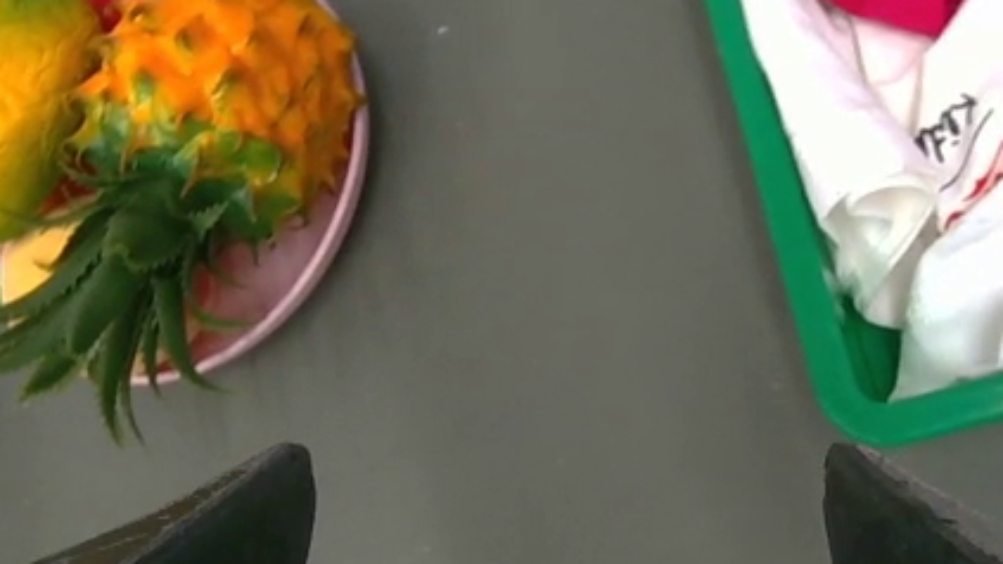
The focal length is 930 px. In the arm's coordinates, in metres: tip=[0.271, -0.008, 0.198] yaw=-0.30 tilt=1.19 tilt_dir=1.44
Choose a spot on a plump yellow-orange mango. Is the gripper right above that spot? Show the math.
Plump yellow-orange mango: at (3, 39)
Going straight down, the gripper lands at: (777, 540)
Error right in the picture: about -0.246 m
Error up in the picture: about 0.174 m
Picture right, in the arm's axes = (cos(yaw), sin(yaw)) = (cos(-0.30), sin(-0.30)) = (0.955, -0.296)
Picture up, in the arm's axes = (-sin(yaw), cos(yaw)) = (0.296, 0.955)
Move = error right * picture right + error up * picture up = -0.246 * (0.955, -0.296) + 0.174 * (0.296, 0.955) = (-0.183, 0.239) m
Goal = tip + move = (0.271, -0.008) + (-0.183, 0.239) = (0.088, 0.231) m
Length of the move = sqrt((-0.183)^2 + 0.239^2) = 0.301 m
Lined up (within 0.02 m)? 0.301 >= 0.02, so no
